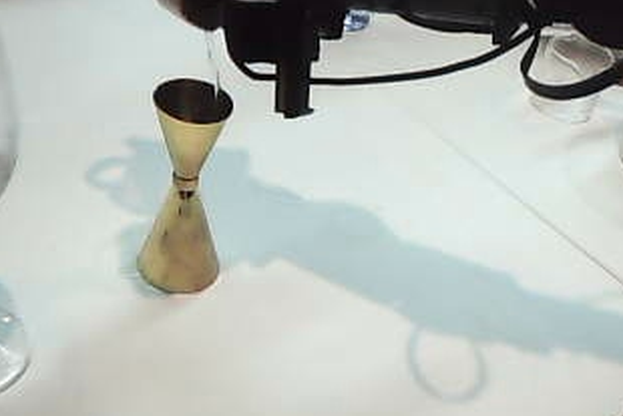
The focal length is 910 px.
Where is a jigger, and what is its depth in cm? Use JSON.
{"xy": [177, 254], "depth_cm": 55.9}
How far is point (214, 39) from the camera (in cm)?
79.3
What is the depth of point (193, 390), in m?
0.518
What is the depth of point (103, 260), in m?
0.578
